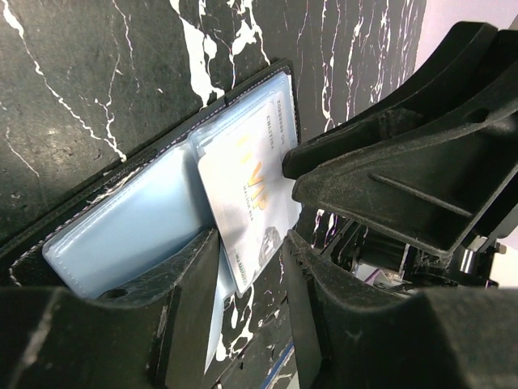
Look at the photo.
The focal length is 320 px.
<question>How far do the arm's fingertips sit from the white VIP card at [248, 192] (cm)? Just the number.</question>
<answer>2.1</answer>
